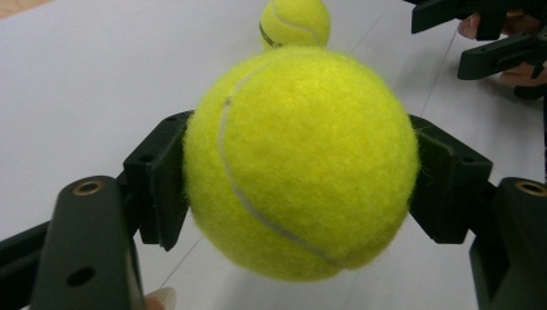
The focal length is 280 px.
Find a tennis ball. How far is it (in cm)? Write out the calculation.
Position in the image: (294, 20)
Edge pixels: (259, 25), (329, 25)
Apparent span = 329 - 259 = 70 px
Actual span ~ 6.2 cm
Distance from the camera = focal length * actual span / apparent span = 280 * 6.2 / 70 = 24.8 cm
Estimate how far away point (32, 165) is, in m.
0.185
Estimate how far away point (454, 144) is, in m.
0.081
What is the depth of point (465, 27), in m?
0.269
